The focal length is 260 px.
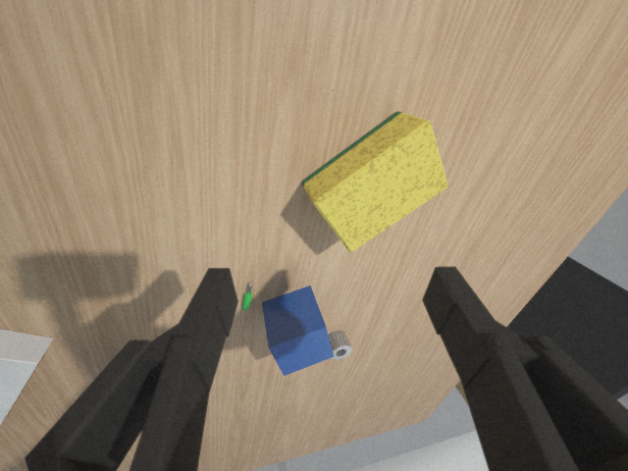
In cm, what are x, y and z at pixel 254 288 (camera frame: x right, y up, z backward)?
(-6.0, -5.4, -25.9)

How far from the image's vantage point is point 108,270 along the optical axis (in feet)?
0.675

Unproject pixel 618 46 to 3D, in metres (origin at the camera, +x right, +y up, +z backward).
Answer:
(0.260, 0.161, -0.221)

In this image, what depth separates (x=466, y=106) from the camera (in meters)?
0.213

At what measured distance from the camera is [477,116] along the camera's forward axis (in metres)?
0.220

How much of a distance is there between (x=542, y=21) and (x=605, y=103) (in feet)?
0.438

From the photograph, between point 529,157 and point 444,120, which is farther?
point 529,157

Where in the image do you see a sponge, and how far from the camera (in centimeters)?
(378,179), 18.0 centimeters

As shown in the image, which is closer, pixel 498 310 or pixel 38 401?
pixel 38 401

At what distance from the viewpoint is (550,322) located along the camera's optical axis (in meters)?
1.811

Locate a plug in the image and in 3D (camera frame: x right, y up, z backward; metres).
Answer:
(247,297), at (-0.065, -0.061, -0.254)

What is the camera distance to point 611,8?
200 millimetres

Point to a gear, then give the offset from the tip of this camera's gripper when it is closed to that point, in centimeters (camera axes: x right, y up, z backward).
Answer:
[339,343], offset (2.3, -11.2, -19.8)

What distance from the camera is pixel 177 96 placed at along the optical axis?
15.6 centimetres

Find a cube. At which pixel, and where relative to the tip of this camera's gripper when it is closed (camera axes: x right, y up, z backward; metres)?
(296, 331), offset (-0.024, -0.064, -0.112)

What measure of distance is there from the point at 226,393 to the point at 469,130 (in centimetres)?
41.7

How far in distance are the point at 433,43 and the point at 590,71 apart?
0.166 meters

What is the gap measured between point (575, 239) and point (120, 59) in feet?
1.810

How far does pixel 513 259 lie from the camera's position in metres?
0.361

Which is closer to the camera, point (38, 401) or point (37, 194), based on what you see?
point (37, 194)

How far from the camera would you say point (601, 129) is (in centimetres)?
26.9
